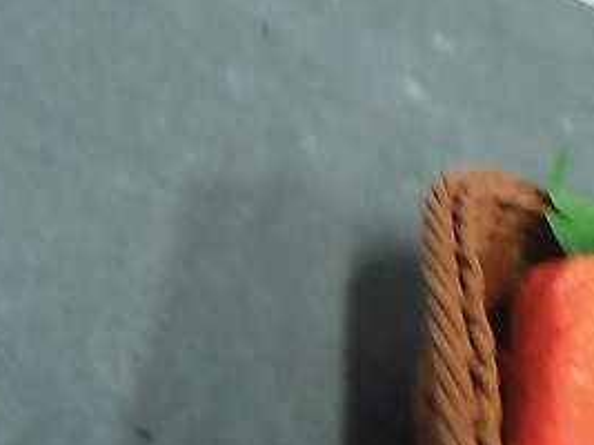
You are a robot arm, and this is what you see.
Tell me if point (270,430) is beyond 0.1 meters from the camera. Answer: Yes
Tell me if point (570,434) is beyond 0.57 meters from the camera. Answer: No
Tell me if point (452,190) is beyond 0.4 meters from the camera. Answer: No
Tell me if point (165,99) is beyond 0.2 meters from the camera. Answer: Yes
